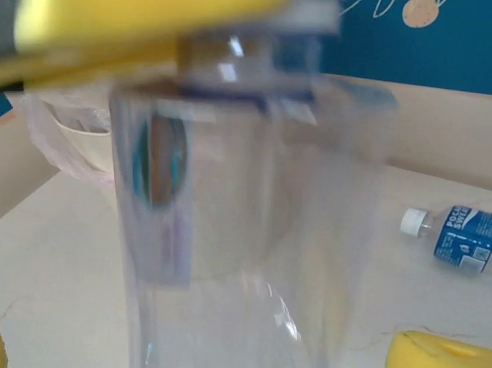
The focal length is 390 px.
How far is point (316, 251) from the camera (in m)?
0.49
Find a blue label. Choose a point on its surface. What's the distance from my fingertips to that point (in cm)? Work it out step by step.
Where the fingertips would meet: pixel (194, 348), depth ≈ 9.4 cm
Blue label: pixel (469, 234), depth ≈ 39.4 cm
Ahead = object depth - fingertip depth = 39.4 - 9.4 = 30.0 cm
Right of the fingertips ≈ 28.5 cm
Down from the fingertips ≈ -0.8 cm
Total distance = sqrt(ahead^2 + right^2 + down^2) = sqrt(30.0^2 + 28.5^2 + (-0.8)^2) = 41.4 cm
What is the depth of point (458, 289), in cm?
41.6
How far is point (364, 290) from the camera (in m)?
0.44
